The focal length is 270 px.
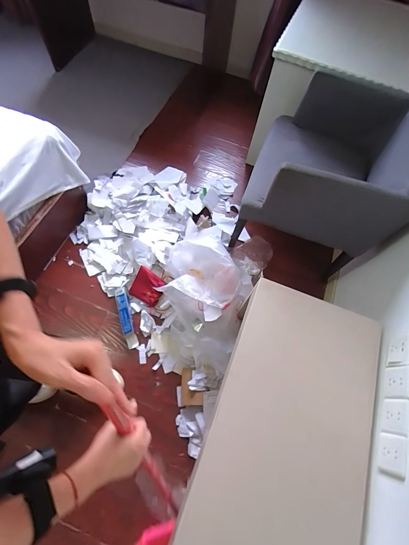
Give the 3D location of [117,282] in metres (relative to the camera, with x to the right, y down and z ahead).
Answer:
(-0.437, 0.051, 1.340)

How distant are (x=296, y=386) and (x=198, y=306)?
0.48 meters

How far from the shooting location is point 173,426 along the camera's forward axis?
1.11 m

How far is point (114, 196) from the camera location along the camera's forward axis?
5.029ft

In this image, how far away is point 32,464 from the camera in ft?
1.15

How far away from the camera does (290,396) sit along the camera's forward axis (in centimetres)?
88.5

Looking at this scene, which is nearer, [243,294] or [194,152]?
[243,294]

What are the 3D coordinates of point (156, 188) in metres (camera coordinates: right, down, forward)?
(-0.291, -0.504, 1.607)

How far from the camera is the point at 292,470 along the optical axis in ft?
2.84

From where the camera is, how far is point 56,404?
1.11 metres

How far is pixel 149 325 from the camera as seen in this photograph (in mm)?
1259

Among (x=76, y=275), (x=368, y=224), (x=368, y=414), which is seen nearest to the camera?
(x=368, y=414)

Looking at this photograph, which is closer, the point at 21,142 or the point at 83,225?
the point at 21,142

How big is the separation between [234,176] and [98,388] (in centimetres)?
171.4

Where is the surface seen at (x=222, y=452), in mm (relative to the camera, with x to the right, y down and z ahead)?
(62, 630, 944)

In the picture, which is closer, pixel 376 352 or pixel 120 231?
pixel 376 352

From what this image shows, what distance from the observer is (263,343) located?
36.97 inches

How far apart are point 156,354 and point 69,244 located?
2.497 feet

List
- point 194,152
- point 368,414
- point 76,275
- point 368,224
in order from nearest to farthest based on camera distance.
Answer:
point 368,414, point 368,224, point 76,275, point 194,152

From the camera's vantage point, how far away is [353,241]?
0.98 meters

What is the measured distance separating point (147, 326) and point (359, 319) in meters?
0.86

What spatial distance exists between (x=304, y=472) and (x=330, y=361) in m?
0.35

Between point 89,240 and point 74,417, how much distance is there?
856mm
